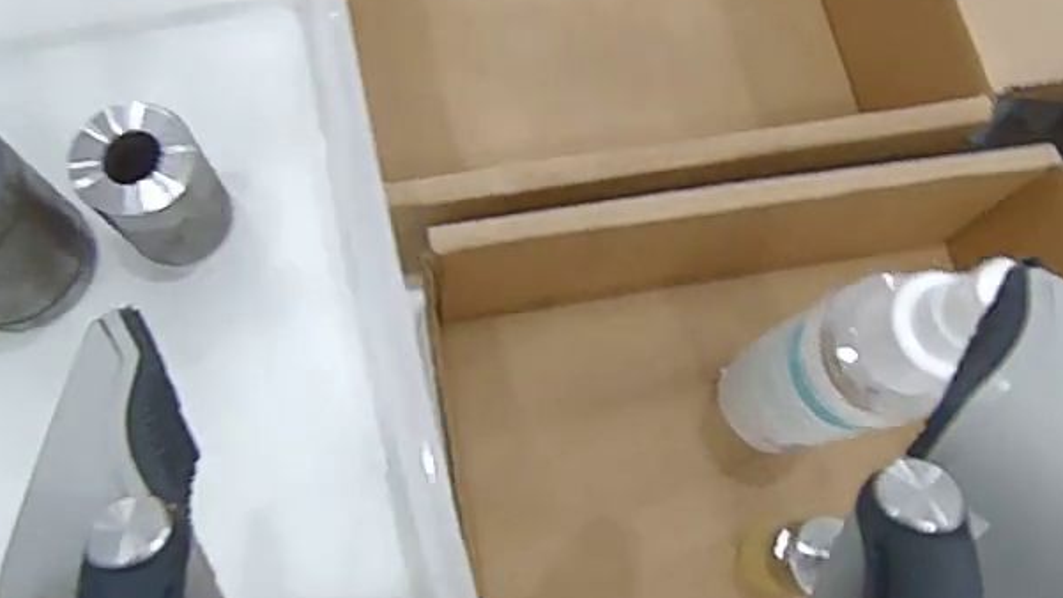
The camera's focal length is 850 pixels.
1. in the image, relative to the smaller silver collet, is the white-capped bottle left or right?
Right
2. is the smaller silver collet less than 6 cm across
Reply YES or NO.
YES
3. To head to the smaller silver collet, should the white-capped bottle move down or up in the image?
Up
